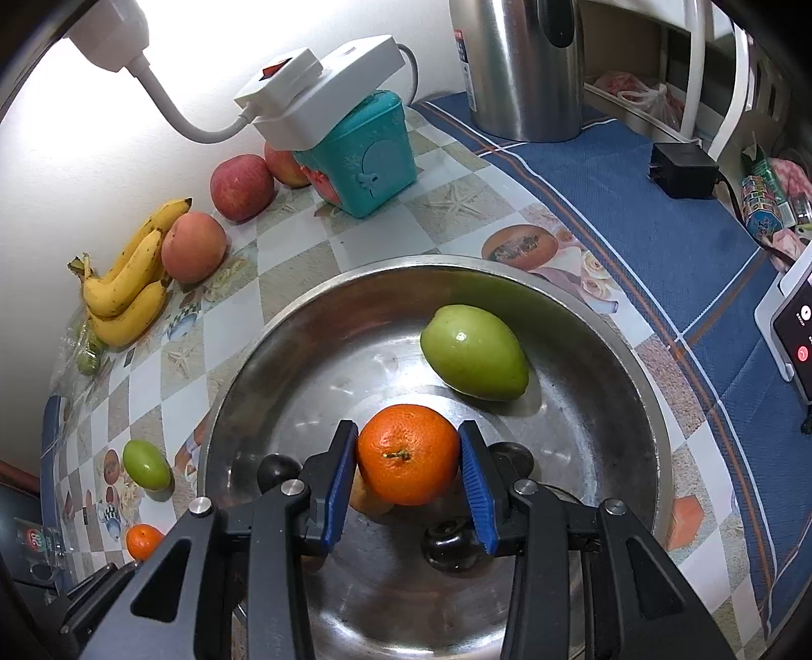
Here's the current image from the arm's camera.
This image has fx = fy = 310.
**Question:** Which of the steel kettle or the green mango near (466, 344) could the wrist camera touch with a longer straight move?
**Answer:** the steel kettle

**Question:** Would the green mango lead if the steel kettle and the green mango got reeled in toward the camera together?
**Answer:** yes

